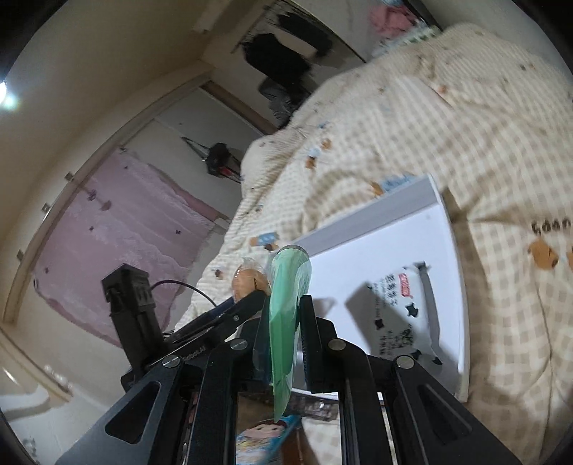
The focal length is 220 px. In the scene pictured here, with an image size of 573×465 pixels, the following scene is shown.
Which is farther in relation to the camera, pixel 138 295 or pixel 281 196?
pixel 281 196

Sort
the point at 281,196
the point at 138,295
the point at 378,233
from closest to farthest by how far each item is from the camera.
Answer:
1. the point at 138,295
2. the point at 378,233
3. the point at 281,196

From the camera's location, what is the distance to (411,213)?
0.209 metres

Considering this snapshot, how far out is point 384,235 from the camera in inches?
8.98

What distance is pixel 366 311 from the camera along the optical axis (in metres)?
0.170

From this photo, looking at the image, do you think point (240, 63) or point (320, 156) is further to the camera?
point (240, 63)

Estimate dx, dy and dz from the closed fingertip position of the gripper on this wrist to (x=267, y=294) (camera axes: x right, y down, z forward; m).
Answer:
(-0.022, 0.013, 0.082)

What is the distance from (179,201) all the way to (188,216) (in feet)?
0.477

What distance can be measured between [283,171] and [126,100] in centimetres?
203.2

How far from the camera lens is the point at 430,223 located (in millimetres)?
184

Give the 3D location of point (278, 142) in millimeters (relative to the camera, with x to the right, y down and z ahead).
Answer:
(-43, -446, 893)

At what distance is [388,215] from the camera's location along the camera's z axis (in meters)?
0.225

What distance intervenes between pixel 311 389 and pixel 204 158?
2180mm

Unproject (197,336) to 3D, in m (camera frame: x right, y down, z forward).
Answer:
(-0.071, 0.072, 0.152)

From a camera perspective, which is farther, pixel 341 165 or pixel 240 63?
pixel 240 63

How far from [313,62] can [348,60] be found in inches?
15.33

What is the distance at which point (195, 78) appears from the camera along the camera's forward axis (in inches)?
72.67

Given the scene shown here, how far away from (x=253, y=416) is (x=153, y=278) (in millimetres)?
1551

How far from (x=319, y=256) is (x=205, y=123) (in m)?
2.344

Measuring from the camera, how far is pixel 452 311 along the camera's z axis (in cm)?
12.1

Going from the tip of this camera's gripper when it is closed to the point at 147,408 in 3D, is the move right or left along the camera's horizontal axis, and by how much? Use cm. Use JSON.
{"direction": "left", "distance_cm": 4.8}

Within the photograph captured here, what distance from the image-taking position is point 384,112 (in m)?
0.239

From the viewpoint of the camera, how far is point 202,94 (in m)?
2.052

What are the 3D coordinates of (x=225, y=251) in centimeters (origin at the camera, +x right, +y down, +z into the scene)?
(-19.0, 2.3, 64.8)

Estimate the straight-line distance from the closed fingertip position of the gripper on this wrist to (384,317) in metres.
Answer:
0.076

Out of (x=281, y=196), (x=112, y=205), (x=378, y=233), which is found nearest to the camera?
(x=378, y=233)

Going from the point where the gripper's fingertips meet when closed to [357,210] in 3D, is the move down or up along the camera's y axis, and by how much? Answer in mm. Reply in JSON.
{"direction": "up", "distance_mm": 74}
